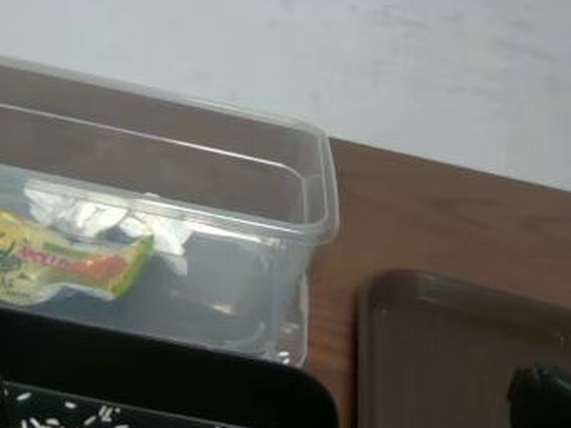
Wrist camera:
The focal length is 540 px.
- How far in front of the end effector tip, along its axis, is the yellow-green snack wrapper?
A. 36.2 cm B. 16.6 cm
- B
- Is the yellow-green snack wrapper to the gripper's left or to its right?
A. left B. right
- A
